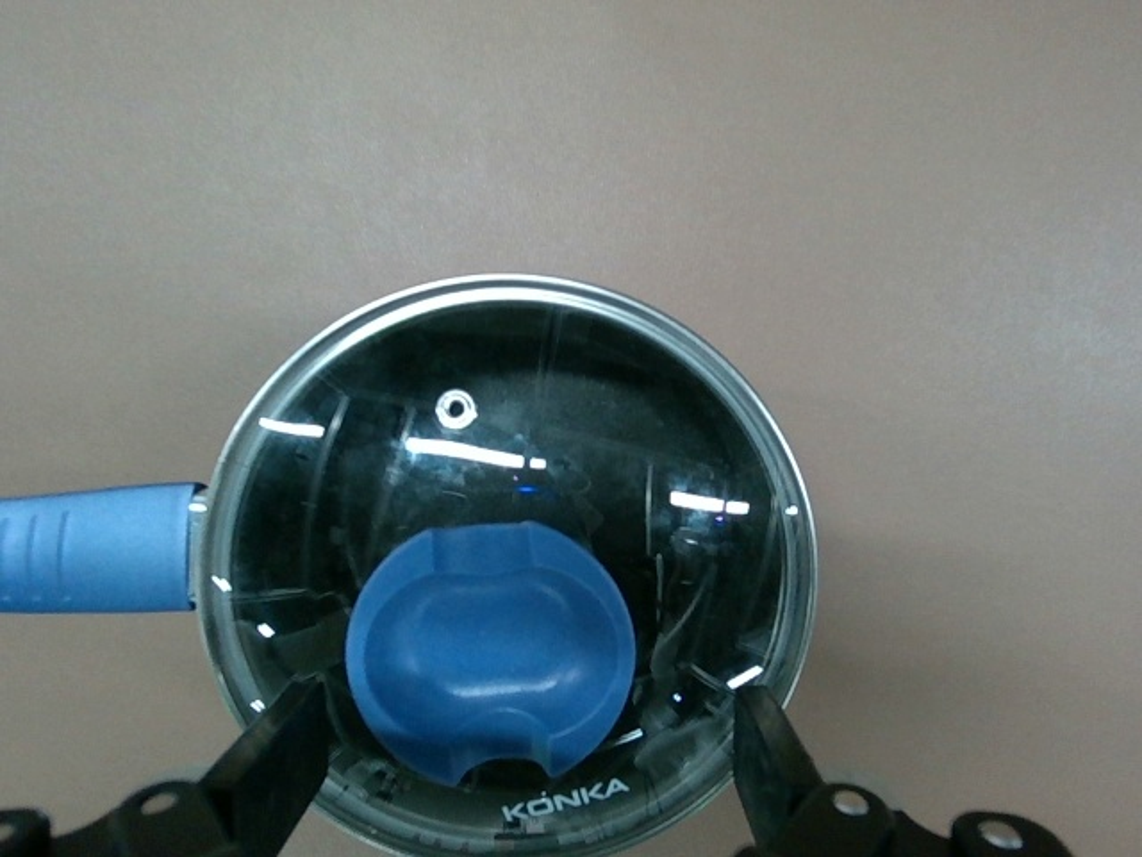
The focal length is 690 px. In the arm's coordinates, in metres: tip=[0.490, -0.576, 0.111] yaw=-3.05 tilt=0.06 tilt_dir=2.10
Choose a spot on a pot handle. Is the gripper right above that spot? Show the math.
Pot handle: at (84, 552)
Where the gripper would land: (533, 697)
Error right in the picture ~ -0.114 m
Error up in the picture ~ 0.033 m
Picture right, in the arm's axes = (cos(yaw), sin(yaw)) = (cos(-3.05), sin(-3.05)) = (-0.996, -0.091)
Picture up, in the arm's axes = (-sin(yaw), cos(yaw)) = (0.091, -0.996)
Move = error right * picture right + error up * picture up = -0.114 * (-0.996, -0.091) + 0.033 * (0.091, -0.996) = (0.117, -0.022) m
Target = tip + move = (0.490, -0.576) + (0.117, -0.022) = (0.607, -0.598) m
Distance to move = sqrt(0.117**2 + (-0.022)**2) = 0.119 m
Lined up (within 0.02 m)? 0.119 >= 0.02, so no
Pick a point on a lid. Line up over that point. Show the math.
Lid: at (493, 465)
Where the gripper would land: (533, 697)
Error right in the picture ~ -0.009 m
Error up in the picture ~ 0.055 m
Picture right, in the arm's axes = (cos(yaw), sin(yaw)) = (cos(-3.05), sin(-3.05)) = (-0.996, -0.091)
Picture up, in the arm's axes = (-sin(yaw), cos(yaw)) = (0.091, -0.996)
Move = error right * picture right + error up * picture up = -0.009 * (-0.996, -0.091) + 0.055 * (0.091, -0.996) = (0.014, -0.054) m
Target = tip + move = (0.490, -0.576) + (0.014, -0.054) = (0.504, -0.630) m
Distance to move = sqrt(0.014**2 + (-0.054)**2) = 0.056 m
Already lined up (within 0.02 m)? 0.056 >= 0.02, so no
